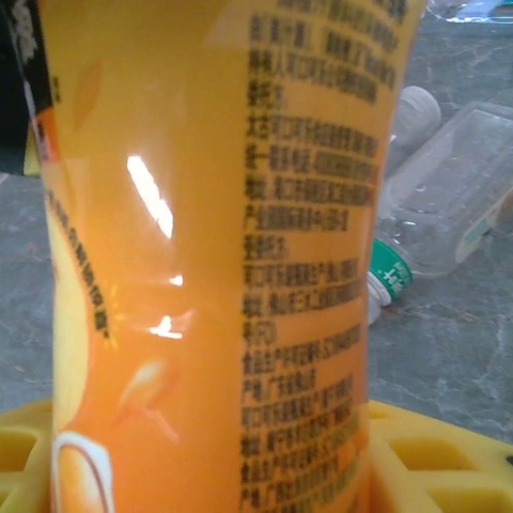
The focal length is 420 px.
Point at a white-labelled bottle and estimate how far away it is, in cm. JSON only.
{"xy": [470, 175], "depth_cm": 23.9}
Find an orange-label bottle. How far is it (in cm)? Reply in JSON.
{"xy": [212, 133], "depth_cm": 4.9}
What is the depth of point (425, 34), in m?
0.410
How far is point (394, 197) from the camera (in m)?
0.251
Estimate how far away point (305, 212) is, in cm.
5.3
